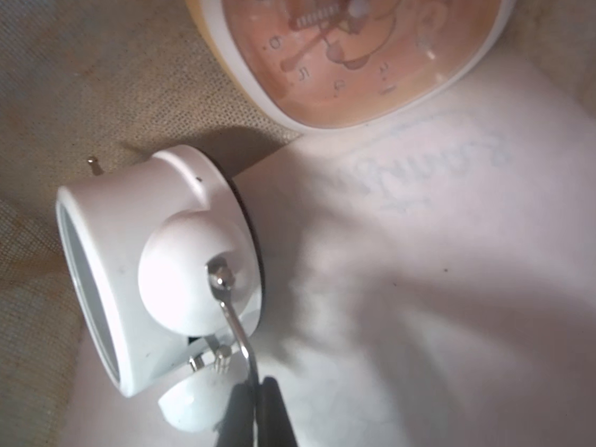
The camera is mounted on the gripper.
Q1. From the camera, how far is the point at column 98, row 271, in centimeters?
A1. 10.0

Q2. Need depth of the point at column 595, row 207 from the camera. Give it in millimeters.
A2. 112

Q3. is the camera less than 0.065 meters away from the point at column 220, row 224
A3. no

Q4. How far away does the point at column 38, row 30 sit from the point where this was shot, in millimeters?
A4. 122

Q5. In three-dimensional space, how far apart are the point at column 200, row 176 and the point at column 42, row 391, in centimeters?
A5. 13.8

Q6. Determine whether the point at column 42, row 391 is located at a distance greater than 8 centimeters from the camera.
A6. yes

